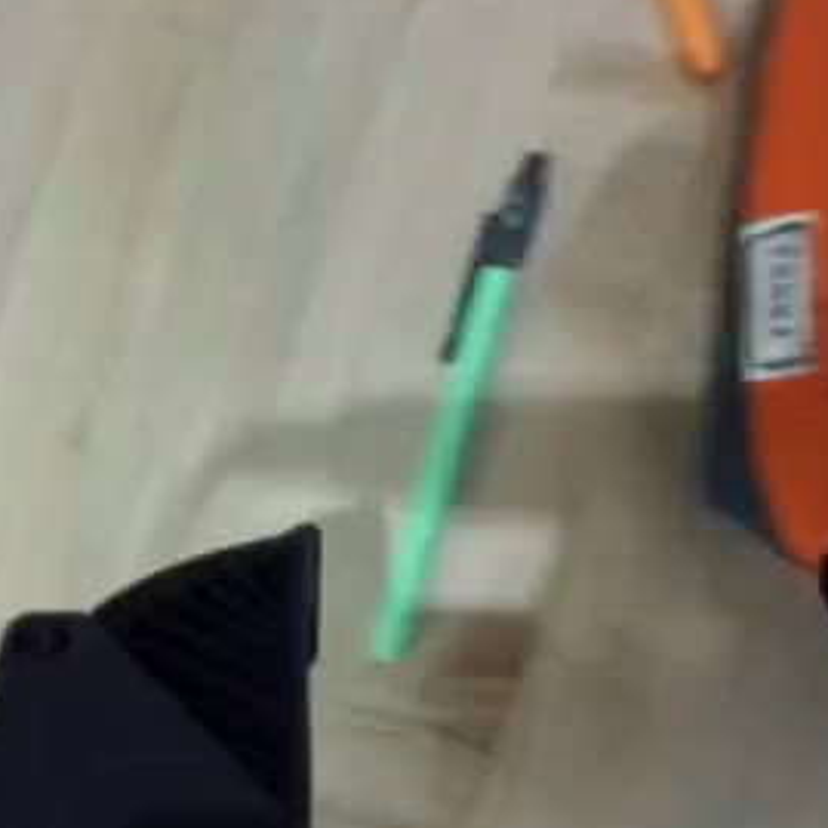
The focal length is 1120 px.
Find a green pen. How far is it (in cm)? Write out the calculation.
Pixel: (441, 466)
Opposite edges: (379, 659), (529, 152)
Span in the image = sqrt((529 - 379)^2 + (659 - 152)^2) = 529 px
Real span: about 14.6 cm
Depth = focal length * real span / span in the image = 1120 * 14.6 / 529 = 30.9 cm
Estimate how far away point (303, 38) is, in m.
0.331
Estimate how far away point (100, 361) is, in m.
0.338
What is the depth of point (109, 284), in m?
0.338
